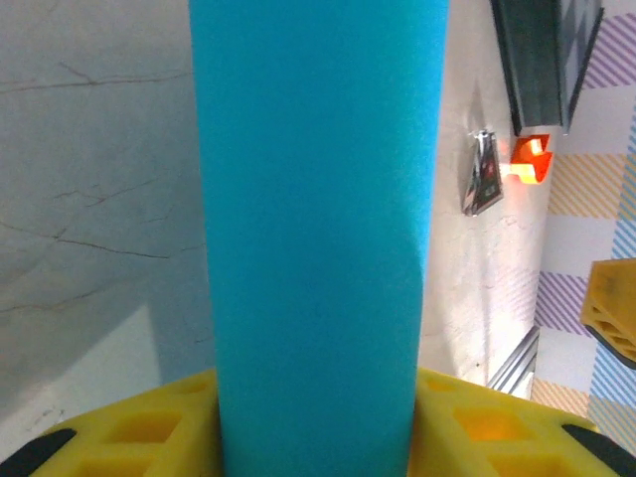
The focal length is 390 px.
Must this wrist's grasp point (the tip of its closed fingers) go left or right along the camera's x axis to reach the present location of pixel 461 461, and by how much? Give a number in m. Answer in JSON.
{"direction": "right", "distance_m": 0.021}

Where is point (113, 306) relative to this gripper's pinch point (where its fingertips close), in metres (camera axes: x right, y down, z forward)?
(-0.057, -0.016, 0.016)

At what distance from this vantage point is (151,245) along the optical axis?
0.115m

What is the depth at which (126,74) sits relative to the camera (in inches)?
4.05

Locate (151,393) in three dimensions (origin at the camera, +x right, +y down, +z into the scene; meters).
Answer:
(-0.032, 0.030, 0.077)

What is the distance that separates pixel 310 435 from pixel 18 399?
7.7 centimetres

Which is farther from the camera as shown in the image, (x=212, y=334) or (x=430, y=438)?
(x=212, y=334)

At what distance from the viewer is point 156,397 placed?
0.247 feet

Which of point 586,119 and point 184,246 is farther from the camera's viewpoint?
point 586,119

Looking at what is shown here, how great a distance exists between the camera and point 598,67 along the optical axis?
1.684 feet

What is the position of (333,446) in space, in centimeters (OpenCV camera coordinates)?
(0.4, 3.5, 6.6)

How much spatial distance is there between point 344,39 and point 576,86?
0.411 meters

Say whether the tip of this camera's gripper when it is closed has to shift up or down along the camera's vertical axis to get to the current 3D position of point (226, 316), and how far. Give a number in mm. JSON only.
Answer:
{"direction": "up", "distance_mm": 22}

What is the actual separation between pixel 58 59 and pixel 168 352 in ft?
0.283

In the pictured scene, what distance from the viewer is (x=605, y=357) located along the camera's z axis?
0.557 m

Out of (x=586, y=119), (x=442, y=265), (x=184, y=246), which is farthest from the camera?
(x=586, y=119)

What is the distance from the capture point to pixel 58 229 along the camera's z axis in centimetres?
9.6

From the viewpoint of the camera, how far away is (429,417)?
0.067m

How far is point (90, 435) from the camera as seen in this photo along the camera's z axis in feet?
0.206

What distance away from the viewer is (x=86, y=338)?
0.105 meters

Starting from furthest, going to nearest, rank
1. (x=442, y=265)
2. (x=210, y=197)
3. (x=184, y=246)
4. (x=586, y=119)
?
(x=586, y=119)
(x=442, y=265)
(x=184, y=246)
(x=210, y=197)

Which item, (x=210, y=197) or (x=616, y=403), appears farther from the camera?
(x=616, y=403)

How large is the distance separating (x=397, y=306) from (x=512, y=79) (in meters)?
0.339

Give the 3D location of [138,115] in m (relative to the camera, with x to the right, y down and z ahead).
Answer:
(-0.048, -0.034, 0.107)

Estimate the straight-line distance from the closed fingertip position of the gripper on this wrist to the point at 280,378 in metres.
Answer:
0.033

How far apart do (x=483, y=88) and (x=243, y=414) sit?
1.006ft

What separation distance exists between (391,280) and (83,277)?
0.083m
